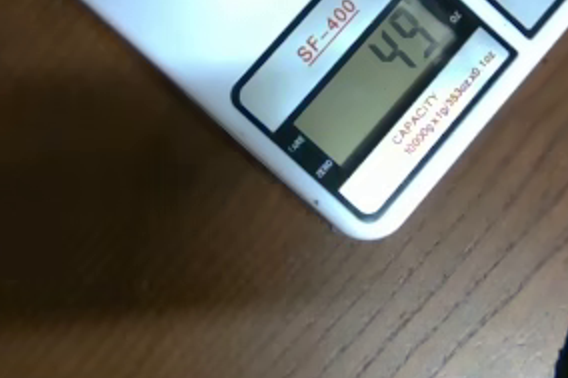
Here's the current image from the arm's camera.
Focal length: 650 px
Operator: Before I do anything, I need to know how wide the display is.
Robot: 0.019 m.
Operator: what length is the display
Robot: 0.050 m.
